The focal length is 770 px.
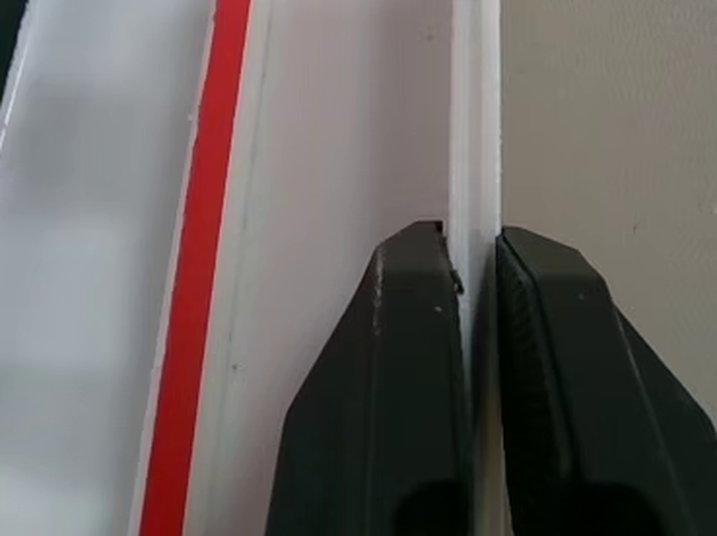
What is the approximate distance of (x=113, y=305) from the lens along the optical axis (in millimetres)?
114

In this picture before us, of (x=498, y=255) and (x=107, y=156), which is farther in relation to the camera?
(x=107, y=156)

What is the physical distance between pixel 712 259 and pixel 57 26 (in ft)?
0.359

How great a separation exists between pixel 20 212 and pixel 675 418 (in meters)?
0.099

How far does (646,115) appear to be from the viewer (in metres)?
0.105

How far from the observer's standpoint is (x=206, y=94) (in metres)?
0.116

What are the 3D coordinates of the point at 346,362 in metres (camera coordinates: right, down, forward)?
(-0.001, 0.008, 0.069)

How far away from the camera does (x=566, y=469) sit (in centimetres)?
6.1

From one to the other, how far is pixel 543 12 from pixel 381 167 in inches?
1.37

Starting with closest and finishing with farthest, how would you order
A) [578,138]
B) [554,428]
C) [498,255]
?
1. [554,428]
2. [498,255]
3. [578,138]

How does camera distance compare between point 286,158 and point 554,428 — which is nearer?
point 554,428

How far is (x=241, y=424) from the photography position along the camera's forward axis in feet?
0.332

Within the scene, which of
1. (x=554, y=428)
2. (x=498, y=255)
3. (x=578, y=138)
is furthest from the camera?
(x=578, y=138)

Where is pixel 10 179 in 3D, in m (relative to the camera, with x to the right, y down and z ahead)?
(-0.054, -0.014, 0.122)

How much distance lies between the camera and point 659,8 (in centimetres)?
10.9

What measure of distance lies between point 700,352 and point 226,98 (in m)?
0.077

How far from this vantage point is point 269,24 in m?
0.123

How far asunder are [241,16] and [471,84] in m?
0.044

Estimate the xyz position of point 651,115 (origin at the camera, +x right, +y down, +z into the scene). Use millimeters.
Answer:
(42, -22, 105)

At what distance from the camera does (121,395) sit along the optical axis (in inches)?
4.34

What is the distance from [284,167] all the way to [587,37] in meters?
0.049

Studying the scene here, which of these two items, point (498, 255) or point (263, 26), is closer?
point (498, 255)

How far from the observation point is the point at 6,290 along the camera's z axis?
0.383ft
